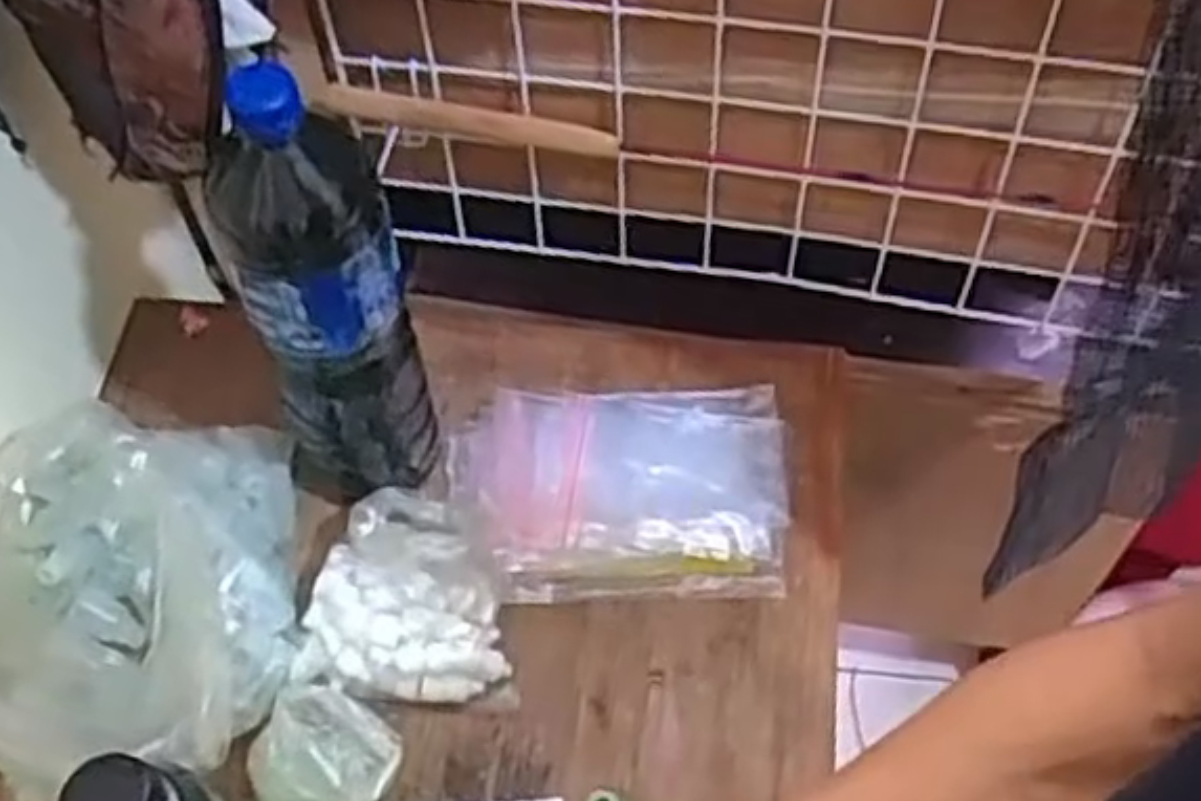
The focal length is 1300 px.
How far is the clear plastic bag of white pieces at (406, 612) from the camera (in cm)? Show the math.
Edge pixels: (402, 491), (402, 704)
Real size ≈ 12.3 cm
Size in the image = 704 - 491 = 213 px
Depth = focal length × real size / size in the image = 1300 × 12.3 / 213 = 75.1 cm
